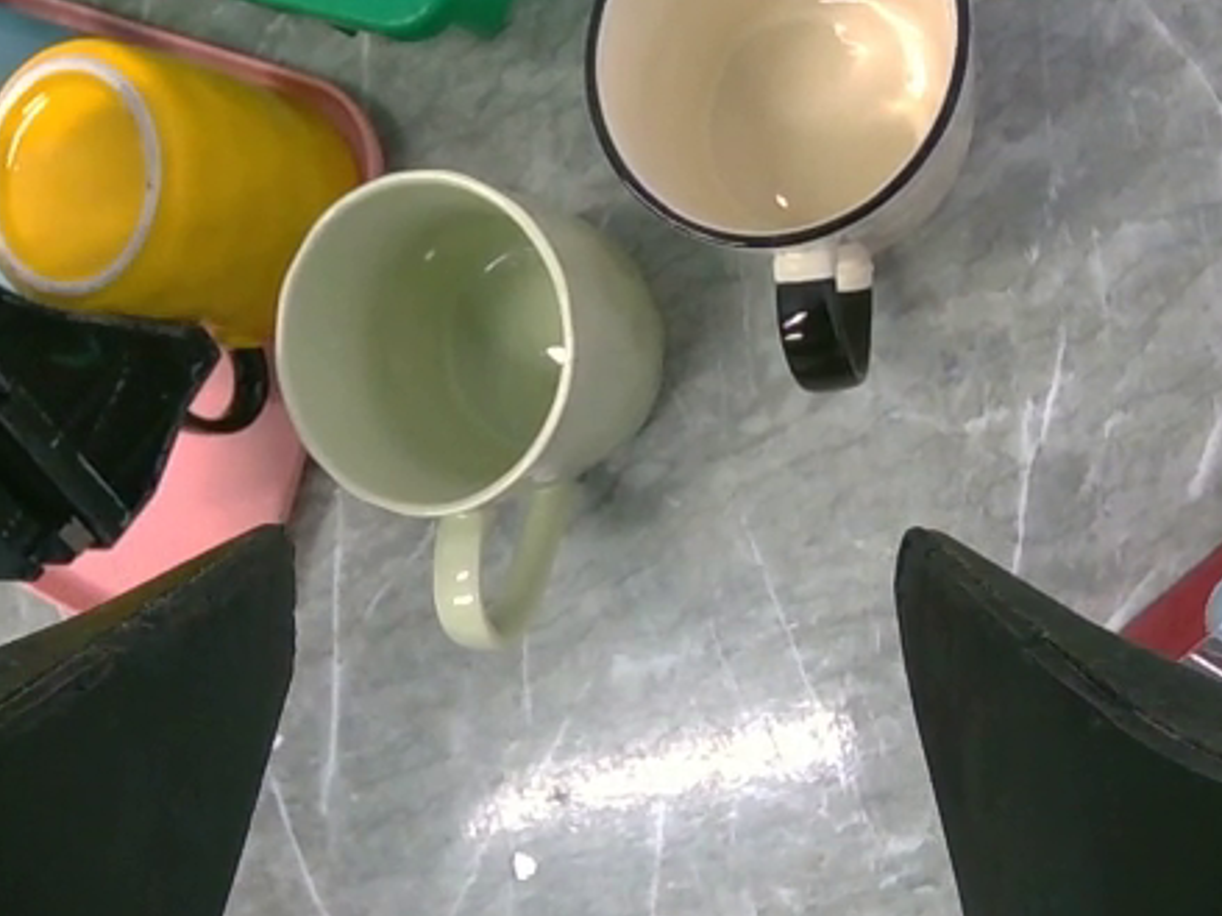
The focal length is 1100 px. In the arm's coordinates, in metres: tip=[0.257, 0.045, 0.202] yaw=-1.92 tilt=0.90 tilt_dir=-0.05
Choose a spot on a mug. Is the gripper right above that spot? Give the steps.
Mug: at (783, 65)
Spot straight below the gripper: (851, 465)
Gap right in the picture ≈ -0.019 m
Gap up in the picture ≈ 0.120 m
Picture right, in the arm's axes = (cos(yaw), sin(yaw)) = (cos(-1.92), sin(-1.92)) = (-0.342, -0.940)
Picture up, in the arm's axes = (-sin(yaw), cos(yaw)) = (0.940, -0.342)
Move = gap right × picture right + gap up × picture up = -0.019 × (-0.342, -0.940) + 0.120 × (0.940, -0.342) = (0.119, -0.023) m
Goal = tip + move = (0.257, 0.045) + (0.119, -0.023) = (0.376, 0.022) m
Length of the move = √(0.119² + (-0.023)²) = 0.121 m
Lined up (within 0.02 m)? 0.121 ≥ 0.02, so no
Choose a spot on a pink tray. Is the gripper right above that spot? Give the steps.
Pink tray: at (226, 483)
Spot straight below the gripper: (851, 465)
Gap right in the picture ≈ -0.229 m
Gap up in the picture ≈ -0.011 m
Picture right, in the arm's axes = (cos(yaw), sin(yaw)) = (cos(-1.92), sin(-1.92)) = (-0.342, -0.940)
Picture up, in the arm's axes = (-sin(yaw), cos(yaw)) = (0.940, -0.342)
Move = gap right × picture right + gap up × picture up = -0.229 × (-0.342, -0.940) + (-0.011) × (0.940, -0.342) = (0.068, 0.219) m
Goal = tip + move = (0.257, 0.045) + (0.068, 0.219) = (0.325, 0.264) m
Length of the move = √(0.068² + 0.219²) = 0.229 m
Lined up (within 0.02 m)? 0.229 ≥ 0.02, so no
